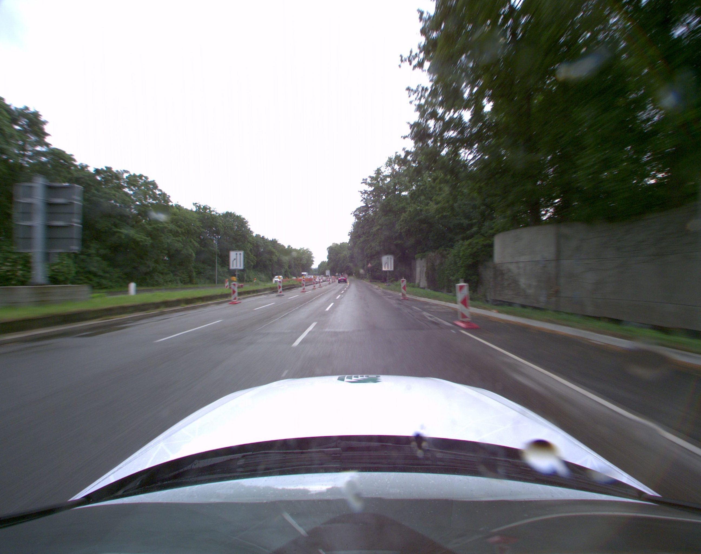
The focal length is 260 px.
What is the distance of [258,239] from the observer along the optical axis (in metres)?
74.6

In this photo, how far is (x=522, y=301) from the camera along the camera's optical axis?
39.0ft

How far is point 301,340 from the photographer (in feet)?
20.8

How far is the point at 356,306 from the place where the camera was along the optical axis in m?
13.1

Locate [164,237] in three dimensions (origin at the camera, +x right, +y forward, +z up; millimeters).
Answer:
(-24549, 33662, 4771)

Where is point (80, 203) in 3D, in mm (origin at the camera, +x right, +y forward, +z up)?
(-10402, 9930, 2688)

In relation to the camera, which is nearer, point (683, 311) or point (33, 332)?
point (33, 332)

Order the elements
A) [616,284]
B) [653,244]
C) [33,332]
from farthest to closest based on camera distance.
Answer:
1. [616,284]
2. [653,244]
3. [33,332]

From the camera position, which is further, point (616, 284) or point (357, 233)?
point (357, 233)

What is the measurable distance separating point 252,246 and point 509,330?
76.2 m

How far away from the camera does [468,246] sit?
793 inches

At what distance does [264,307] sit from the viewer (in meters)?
13.4

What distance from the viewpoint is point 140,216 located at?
33.7 m

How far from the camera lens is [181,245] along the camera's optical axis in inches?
1446

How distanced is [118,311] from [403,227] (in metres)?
22.0

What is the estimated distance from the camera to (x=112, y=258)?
34.1 meters

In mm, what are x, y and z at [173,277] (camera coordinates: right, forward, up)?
(-28248, 40697, -382)

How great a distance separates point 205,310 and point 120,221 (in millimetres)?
30206

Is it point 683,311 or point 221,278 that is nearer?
point 683,311

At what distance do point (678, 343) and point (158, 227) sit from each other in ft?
139

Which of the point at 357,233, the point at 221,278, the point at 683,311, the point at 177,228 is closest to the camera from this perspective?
the point at 683,311

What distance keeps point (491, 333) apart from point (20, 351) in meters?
11.0

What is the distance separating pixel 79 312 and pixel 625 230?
18918 millimetres
